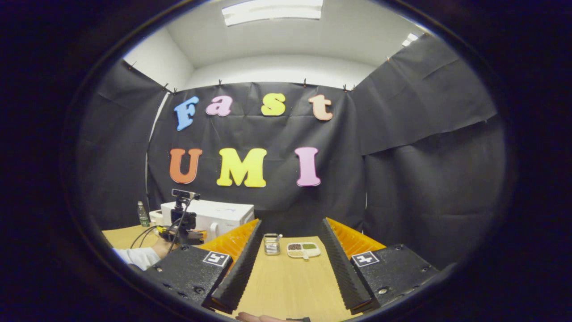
Looking at this photo, what's the depth of the spot at pixel (297, 260) in cm?

51.2 cm

Which sits further from the lens, the spot at pixel (356, 192) or the spot at pixel (317, 68)?

the spot at pixel (317, 68)

Depth of the spot at pixel (332, 161) from the viewer in cm?

104.8 cm

What's the as-the-crow-flies distance from the spot at pixel (339, 170) to the spot at pixel (317, 68) in cm?

169.3 cm

distance camera the spot at pixel (246, 112)
Use cm.

103.8 cm

Where along the depth axis is the spot at pixel (277, 121), counting from the camera in cm?

105.0 cm

How far does the camera sit from the spot at pixel (339, 170) in cm?

102.7 cm

